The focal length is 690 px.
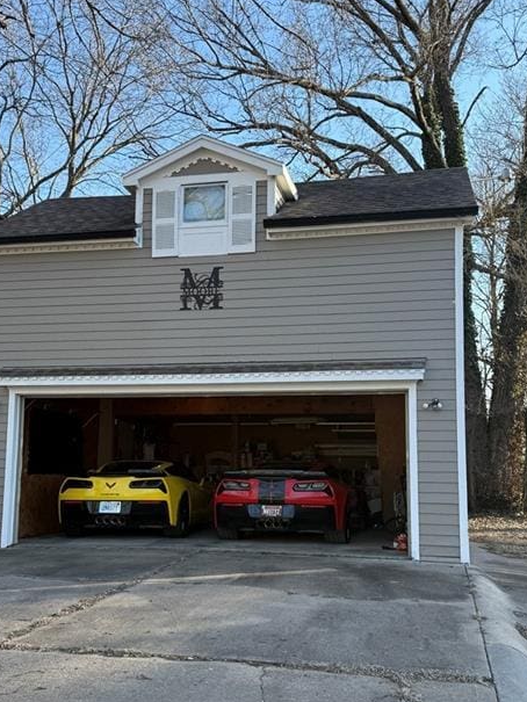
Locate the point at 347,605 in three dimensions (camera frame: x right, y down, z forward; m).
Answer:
(0.73, 2.22, 5.97)

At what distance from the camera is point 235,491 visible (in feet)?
31.1

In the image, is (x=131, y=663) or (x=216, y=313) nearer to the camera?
(x=131, y=663)

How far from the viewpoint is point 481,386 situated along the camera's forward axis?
1628 cm

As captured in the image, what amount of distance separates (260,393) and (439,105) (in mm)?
12324

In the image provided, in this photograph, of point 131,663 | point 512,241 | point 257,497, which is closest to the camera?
point 131,663

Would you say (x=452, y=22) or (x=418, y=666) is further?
(x=452, y=22)

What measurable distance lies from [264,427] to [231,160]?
8279 mm

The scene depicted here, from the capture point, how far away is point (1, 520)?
31.5ft

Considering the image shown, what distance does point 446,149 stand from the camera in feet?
58.7

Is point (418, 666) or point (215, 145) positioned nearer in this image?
point (418, 666)

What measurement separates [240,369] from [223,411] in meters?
5.74

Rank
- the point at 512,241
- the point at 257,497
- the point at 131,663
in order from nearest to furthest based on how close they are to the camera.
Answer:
the point at 131,663, the point at 257,497, the point at 512,241

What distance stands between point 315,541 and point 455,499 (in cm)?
242

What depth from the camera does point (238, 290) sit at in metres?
9.78

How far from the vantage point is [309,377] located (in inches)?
361

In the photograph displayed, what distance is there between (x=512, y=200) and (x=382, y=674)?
572 inches

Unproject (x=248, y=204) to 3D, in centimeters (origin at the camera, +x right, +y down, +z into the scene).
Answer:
(-21, -209, 1000)

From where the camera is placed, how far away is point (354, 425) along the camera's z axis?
1588 cm

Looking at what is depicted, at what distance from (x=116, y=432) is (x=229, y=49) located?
10.2m

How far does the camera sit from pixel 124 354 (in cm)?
990

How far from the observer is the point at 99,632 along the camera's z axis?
491 centimetres

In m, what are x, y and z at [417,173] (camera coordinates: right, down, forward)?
(2.60, -3.00, 11.91)
